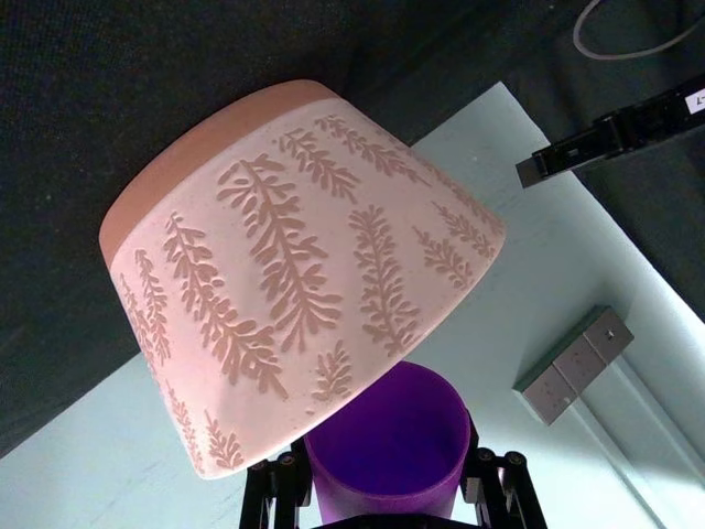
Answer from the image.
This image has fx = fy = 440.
How far off is the leaf-patterned bowl from whoever took this picture? Measure in centimeters.
around 10.0 centimeters
How about the leaf-patterned bowl, does it exceed 20 centimeters across?
no
